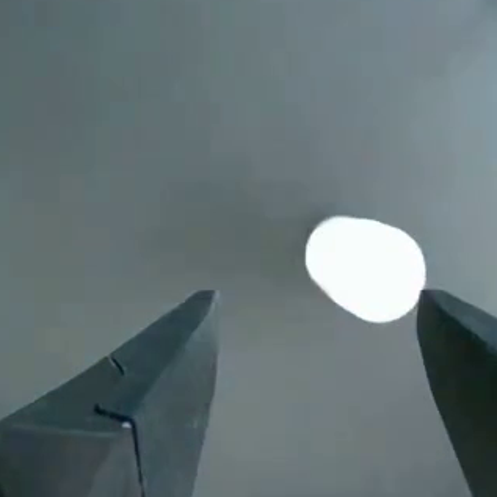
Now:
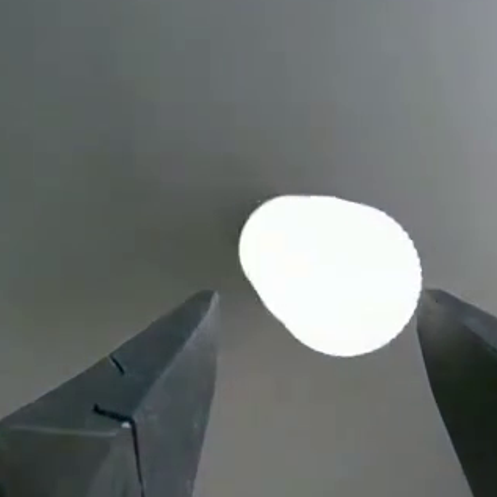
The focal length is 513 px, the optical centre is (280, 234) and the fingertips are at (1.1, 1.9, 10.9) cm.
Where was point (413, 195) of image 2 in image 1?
[434, 226]
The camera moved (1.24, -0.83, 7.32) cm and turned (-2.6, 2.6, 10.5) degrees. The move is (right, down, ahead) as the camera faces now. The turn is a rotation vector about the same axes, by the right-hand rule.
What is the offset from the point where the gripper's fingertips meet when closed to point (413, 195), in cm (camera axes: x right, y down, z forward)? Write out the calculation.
In image 1: (434, 226)
Lens distortion: too large to triangulate
Depth ≈ 16.9 cm
Right of the camera = (x − centre x) × depth / focal length = (413 − 280) × 16.9 / 513 = 4.4 cm
Down from the camera = (y − centre y) × depth / focal length = (195 − 234) × 16.9 / 513 = -1.3 cm
Offset = (right, down, depth) − fingertips = (4.4, -1.3, 16.9) − (1.1, 1.9, 10.9) = (3.3, -3.2, 6.0) cm
Between the fingers? no
